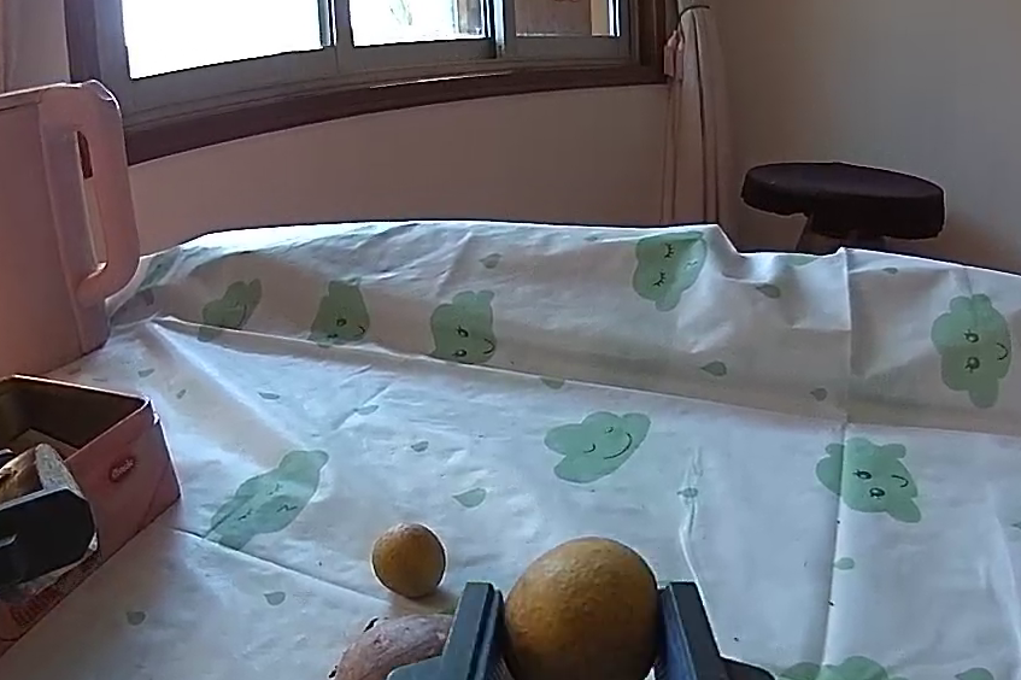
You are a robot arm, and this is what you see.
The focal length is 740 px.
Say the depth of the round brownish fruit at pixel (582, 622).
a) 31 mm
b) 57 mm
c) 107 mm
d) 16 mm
c
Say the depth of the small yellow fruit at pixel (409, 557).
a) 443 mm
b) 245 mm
b
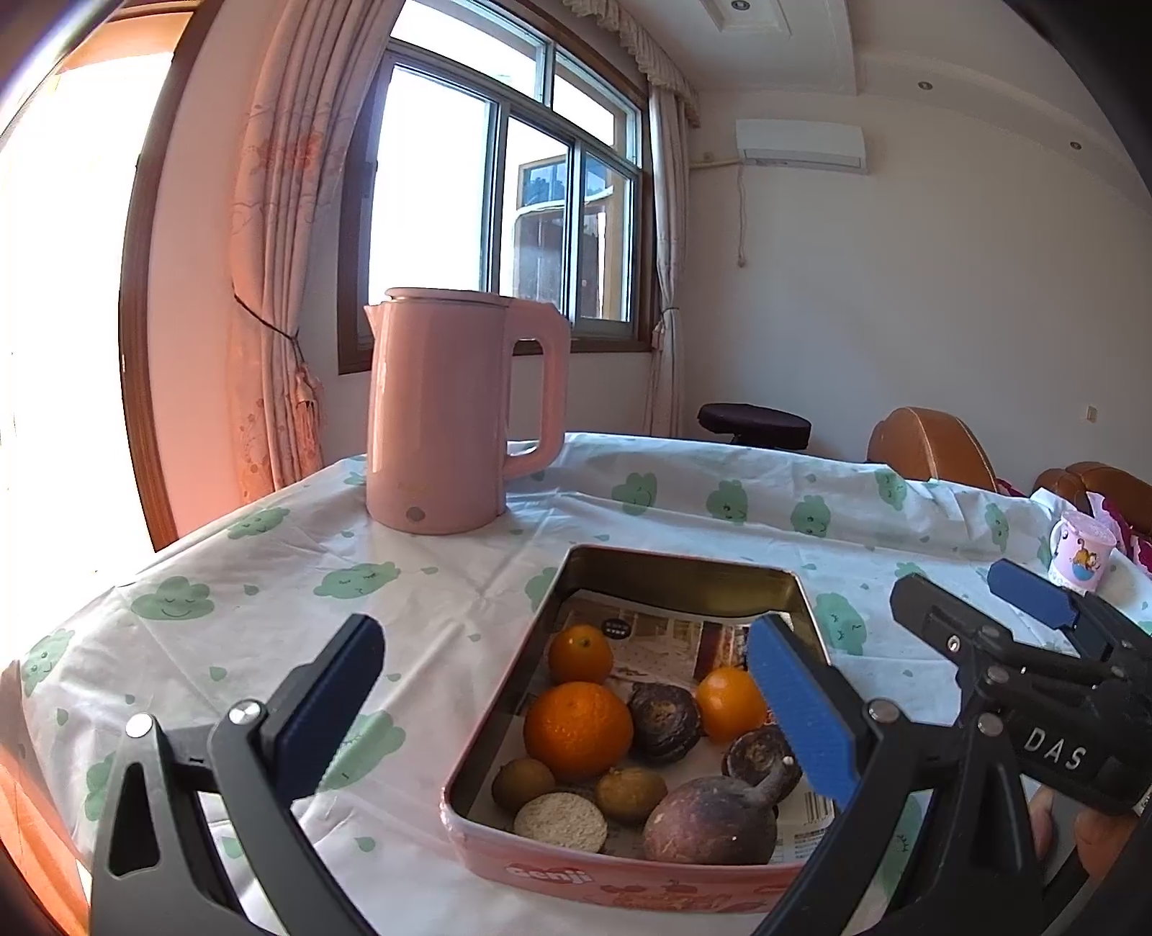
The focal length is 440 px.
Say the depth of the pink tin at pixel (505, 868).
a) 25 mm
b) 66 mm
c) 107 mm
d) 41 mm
c
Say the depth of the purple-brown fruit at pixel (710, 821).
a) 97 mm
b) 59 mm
a
